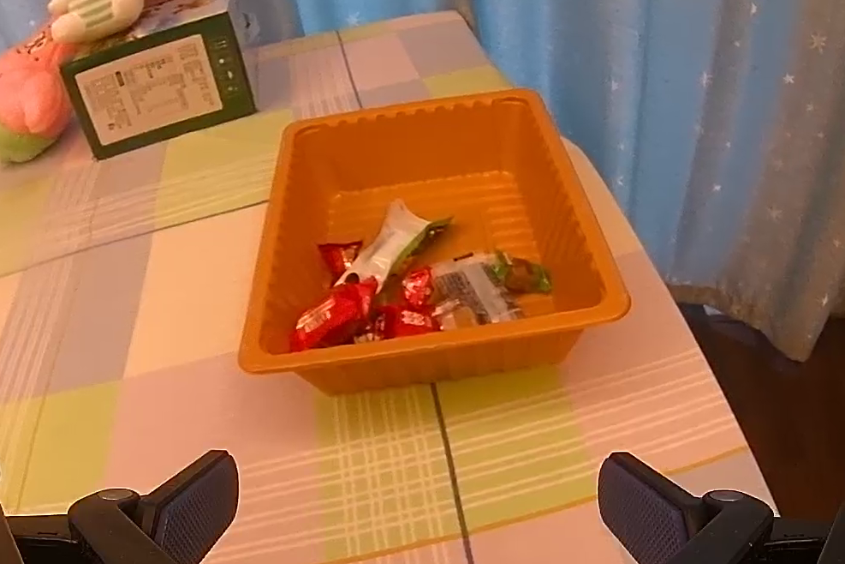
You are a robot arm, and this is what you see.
Is the breadth of the orange ribbed plastic tray smaller than 10 centimetres? Return JSON.
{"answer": false}
Which one is closer to the lens, the white label or the orange ribbed plastic tray, in this image? Return JSON.
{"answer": "orange ribbed plastic tray"}
